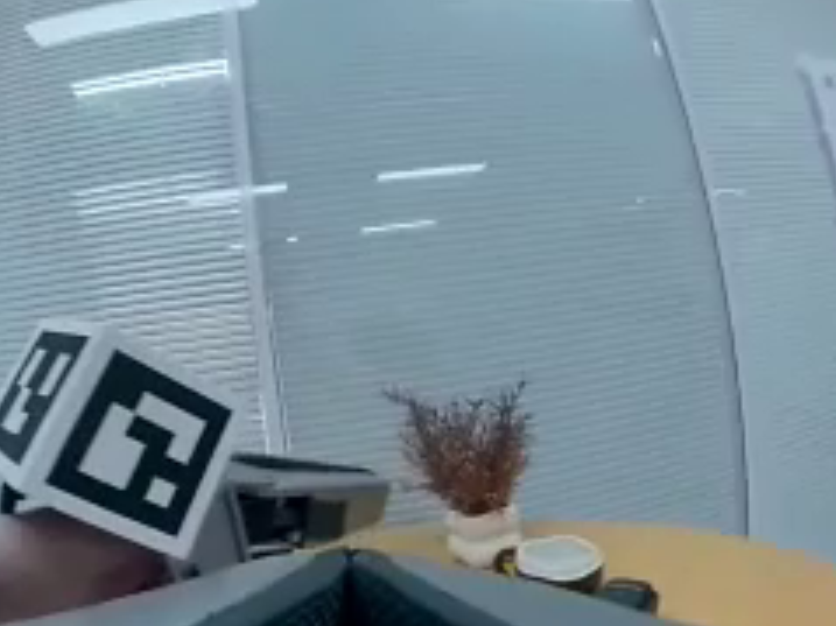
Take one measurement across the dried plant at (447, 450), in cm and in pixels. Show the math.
Physical size ≈ 17.8 cm
Edges: (403, 453), (529, 446)
Size in the image = √((529 − 403)² + (453 − 446)²) = 126 px
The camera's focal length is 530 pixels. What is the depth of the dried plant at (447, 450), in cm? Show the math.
Distance from the camera = focal length × physical size / size in the image = 530 × 17.8 / 126 = 74.9 cm
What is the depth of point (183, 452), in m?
0.18
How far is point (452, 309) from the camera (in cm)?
105.9
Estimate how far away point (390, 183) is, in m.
1.08
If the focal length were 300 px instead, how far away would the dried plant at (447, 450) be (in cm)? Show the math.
Distance from the camera = focal length × physical size / size in the image = 300 × 17.8 / 126 = 42.4 cm
